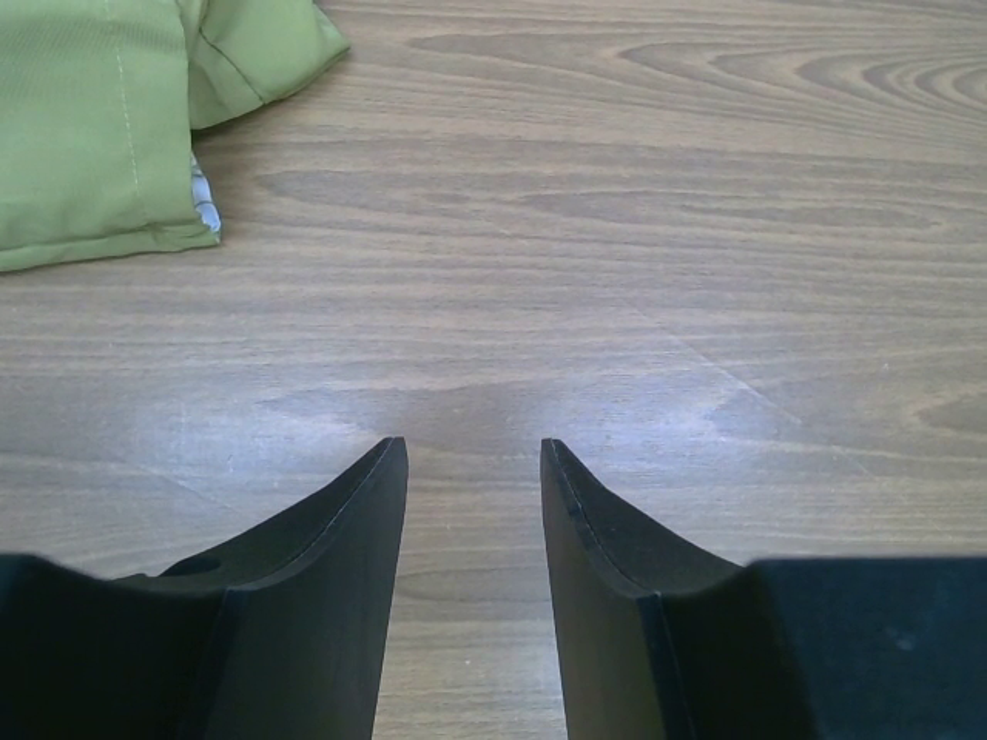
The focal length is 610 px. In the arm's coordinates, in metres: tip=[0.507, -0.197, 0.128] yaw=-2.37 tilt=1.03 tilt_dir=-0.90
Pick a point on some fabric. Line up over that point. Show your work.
Fabric: at (108, 80)
Spot straight below the gripper: (442, 458)
Offset right in the picture ≈ -0.116 m
Offset up in the picture ≈ 0.124 m
Picture right, in the arm's axes = (cos(yaw), sin(yaw)) = (cos(-2.37), sin(-2.37)) = (-0.717, -0.697)
Picture up, in the arm's axes = (-sin(yaw), cos(yaw)) = (0.697, -0.717)
Move = offset right × picture right + offset up × picture up = -0.116 × (-0.717, -0.697) + 0.124 × (0.697, -0.717) = (0.170, -0.008) m
Target = tip + move = (0.507, -0.197) + (0.170, -0.008) = (0.677, -0.205) m
Length of the move = √(0.170² + (-0.008)²) = 0.170 m
Lined up before moving (within 0.02 m)? 0.170 ≥ 0.02, so no
